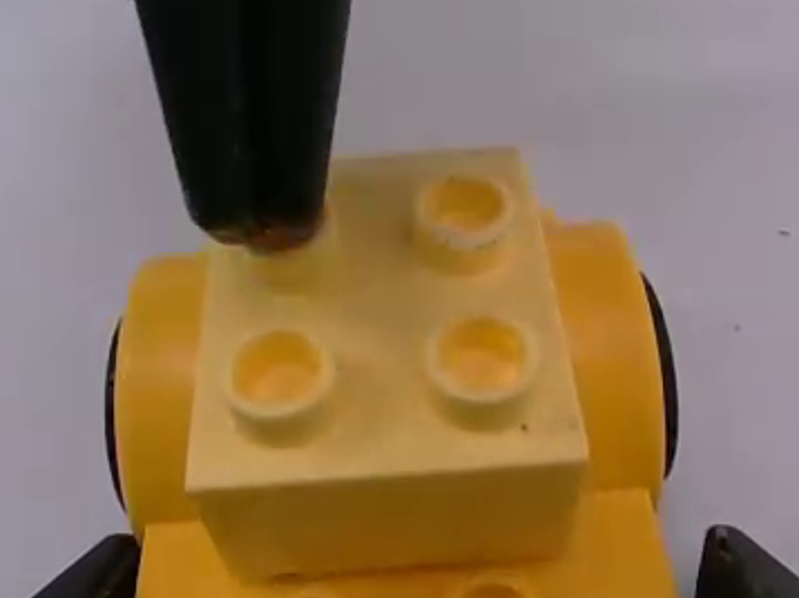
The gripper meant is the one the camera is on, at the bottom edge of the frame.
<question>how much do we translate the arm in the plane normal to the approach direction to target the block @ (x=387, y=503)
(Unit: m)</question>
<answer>left: 0.003, up: 0.022</answer>
